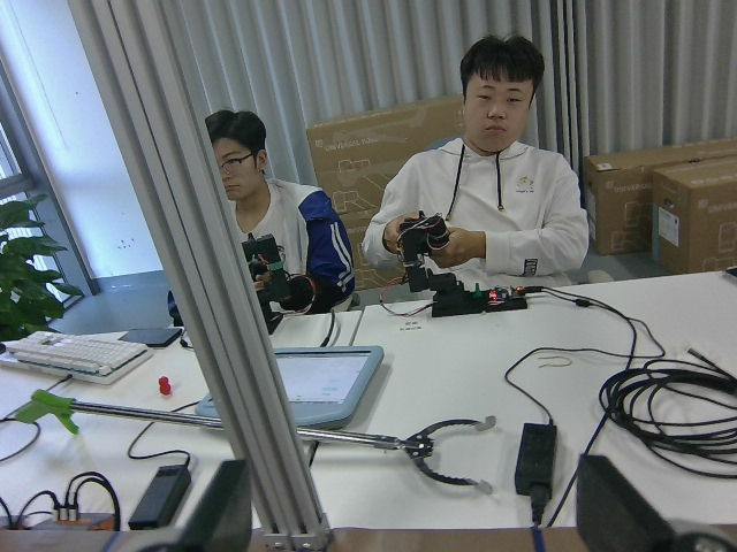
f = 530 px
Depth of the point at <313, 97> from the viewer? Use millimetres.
3115 mm.

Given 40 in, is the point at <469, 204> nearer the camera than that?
Nope.

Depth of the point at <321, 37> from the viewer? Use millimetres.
2997 mm.

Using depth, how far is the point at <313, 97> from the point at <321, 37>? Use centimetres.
32.7 cm.

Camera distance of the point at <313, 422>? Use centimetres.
82.0 cm.

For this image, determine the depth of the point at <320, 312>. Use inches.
58.1 in.

